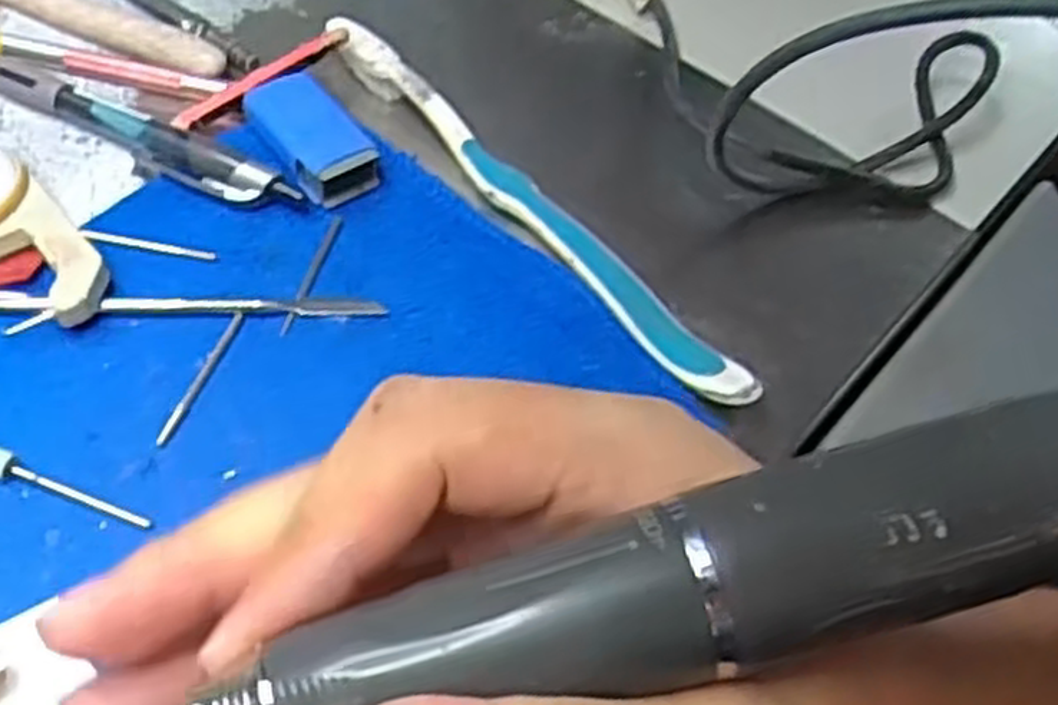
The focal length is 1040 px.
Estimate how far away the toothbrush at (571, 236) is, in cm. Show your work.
Edge pixels: (324, 25), (746, 405)
True size parallel to the image plane ≈ 16.7 cm
Size in pixels = √((746 - 324)² + (405 - 25)²) = 568 px
Distance = focal length × true size / size in pixels = 1040 × 16.7 / 568 = 30.6 cm
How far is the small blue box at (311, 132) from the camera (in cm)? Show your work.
Edge pixels: (270, 82), (362, 194)
True size parallel to the image plane ≈ 4.4 cm
Size in pixels = √((362 - 270)² + (194 - 82)²) = 145 px
Distance = focal length × true size / size in pixels = 1040 × 4.4 / 145 = 31.6 cm
